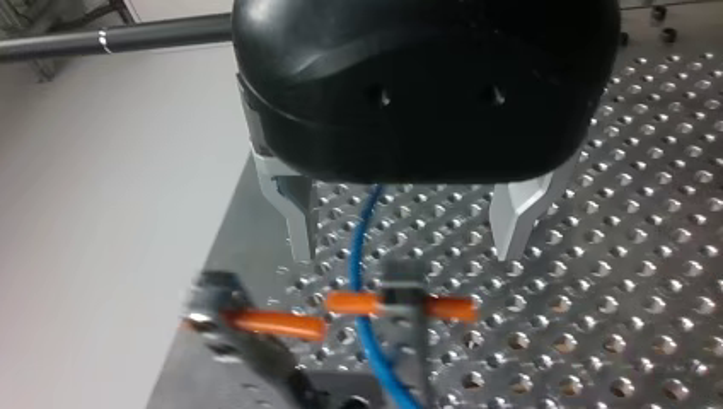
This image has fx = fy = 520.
What is the distance between the camera and pixel (653, 212)?
A) 26.9 cm B) 68.4 cm C) 42.9 cm
Answer:
A)
What is the distance between the camera and pixel (377, 212)?
A) 50.4 cm B) 30.4 cm C) 18.4 cm D) 11.1 cm
Answer:
B)
What is the distance between the camera and pixel (512, 333)?
A) 37.3 cm B) 23.9 cm
Answer:
B)
